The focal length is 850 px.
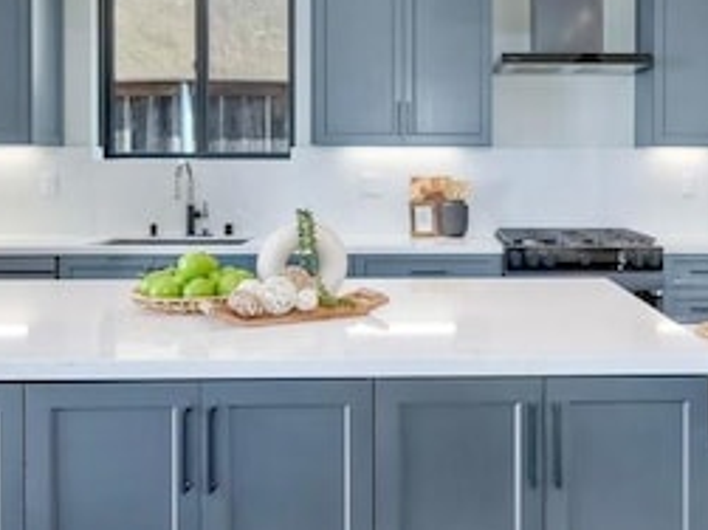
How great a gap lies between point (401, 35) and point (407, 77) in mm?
210

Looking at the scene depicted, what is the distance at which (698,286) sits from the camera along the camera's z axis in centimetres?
384

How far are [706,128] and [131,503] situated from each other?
11.0 ft

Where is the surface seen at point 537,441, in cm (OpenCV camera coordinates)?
(37, 35, 172)

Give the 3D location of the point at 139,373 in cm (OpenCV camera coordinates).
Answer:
(-40, 20, 174)

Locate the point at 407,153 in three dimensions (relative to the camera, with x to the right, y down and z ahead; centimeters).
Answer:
(30, -60, 448)

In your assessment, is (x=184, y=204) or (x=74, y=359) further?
(x=184, y=204)

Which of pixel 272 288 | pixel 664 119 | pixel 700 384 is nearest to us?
pixel 700 384

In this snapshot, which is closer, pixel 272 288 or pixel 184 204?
pixel 272 288

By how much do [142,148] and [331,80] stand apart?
1.21m

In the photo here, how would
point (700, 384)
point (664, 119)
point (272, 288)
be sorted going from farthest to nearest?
point (664, 119) → point (272, 288) → point (700, 384)

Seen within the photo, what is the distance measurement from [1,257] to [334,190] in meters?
1.60

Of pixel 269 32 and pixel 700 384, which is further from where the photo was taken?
pixel 269 32

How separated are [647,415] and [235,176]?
3.28 m

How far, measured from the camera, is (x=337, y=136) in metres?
4.20

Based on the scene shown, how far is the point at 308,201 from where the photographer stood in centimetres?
463

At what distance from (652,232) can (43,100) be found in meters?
3.20

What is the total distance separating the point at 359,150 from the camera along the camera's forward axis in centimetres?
452

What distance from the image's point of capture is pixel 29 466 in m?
1.80

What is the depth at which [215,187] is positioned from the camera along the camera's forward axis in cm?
466

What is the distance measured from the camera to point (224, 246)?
165 inches

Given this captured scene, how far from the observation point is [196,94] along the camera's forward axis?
4716 mm

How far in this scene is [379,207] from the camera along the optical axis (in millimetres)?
4543
